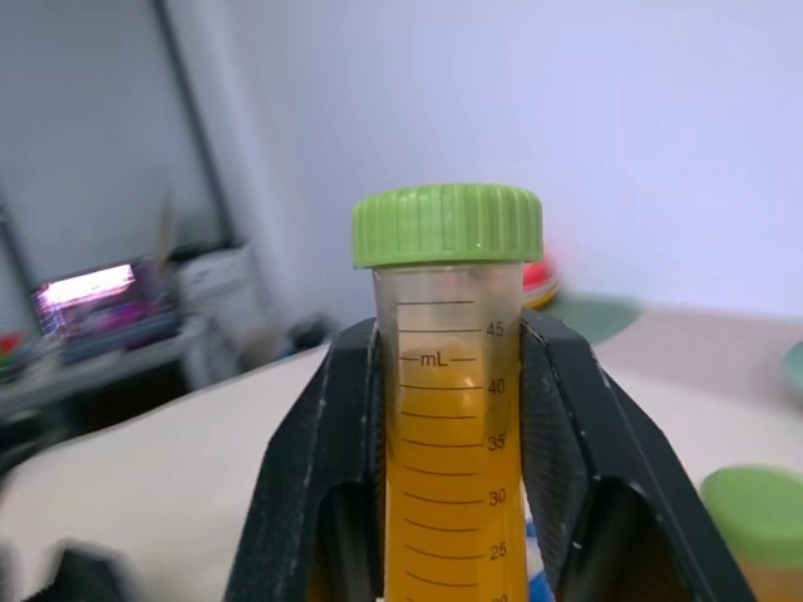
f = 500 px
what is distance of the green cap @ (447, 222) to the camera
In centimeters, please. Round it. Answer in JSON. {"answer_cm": 7}
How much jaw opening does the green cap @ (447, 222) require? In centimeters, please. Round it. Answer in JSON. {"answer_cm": 1}
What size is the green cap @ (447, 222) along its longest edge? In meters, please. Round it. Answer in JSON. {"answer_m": 0.03}
